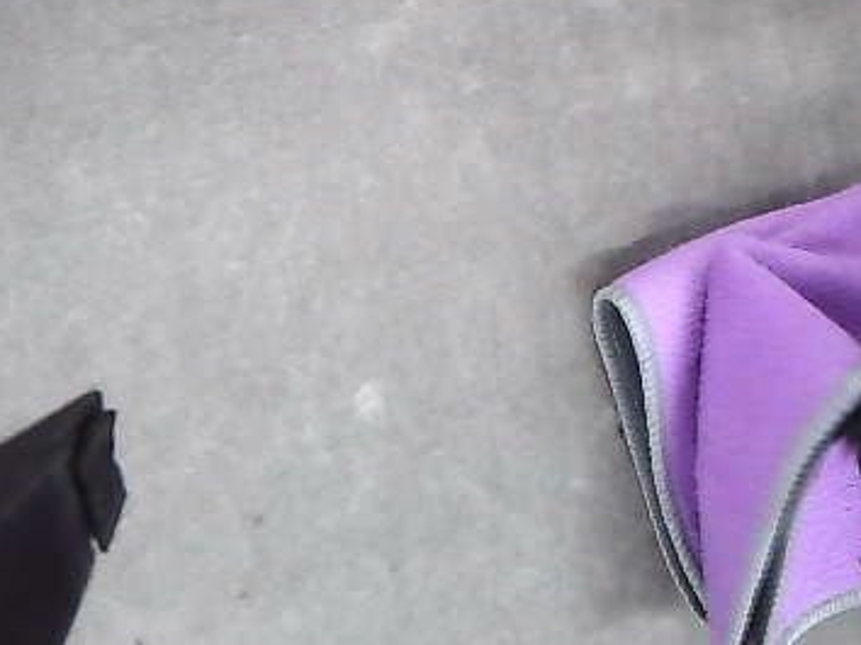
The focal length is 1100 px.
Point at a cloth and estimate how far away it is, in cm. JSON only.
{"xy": [745, 339], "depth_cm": 31.5}
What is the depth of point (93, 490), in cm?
11.4
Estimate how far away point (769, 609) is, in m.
0.317
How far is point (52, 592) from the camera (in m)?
0.106
